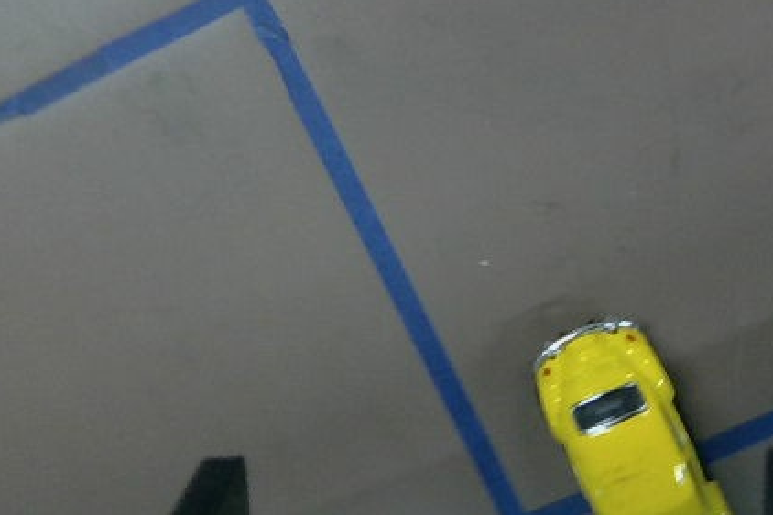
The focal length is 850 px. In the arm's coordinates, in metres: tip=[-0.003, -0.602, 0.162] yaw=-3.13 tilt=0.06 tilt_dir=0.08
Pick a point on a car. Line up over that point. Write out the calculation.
Car: pixel (603, 383)
Going straight down, the gripper lands at: (499, 274)
Error right in the image ≈ 0.037 m
Error up in the image ≈ -0.034 m
Image right, in the arm's axes = (cos(yaw), sin(yaw)) = (cos(-3.13), sin(-3.13)) = (-1.000, -0.012)
Image up, in the arm's axes = (-sin(yaw), cos(yaw)) = (0.012, -1.000)
Move = error right * image right + error up * image up = 0.037 * (-1.000, -0.012) + (-0.034) * (0.012, -1.000) = (-0.037, 0.034) m
New position = tip + move = (-0.003, -0.602) + (-0.037, 0.034) = (-0.040, -0.568) m
Distance to move = sqrt((-0.037)^2 + 0.034^2) = 0.050 m
Lined up before moving (within 0.02 m)? 0.050 >= 0.02, so no
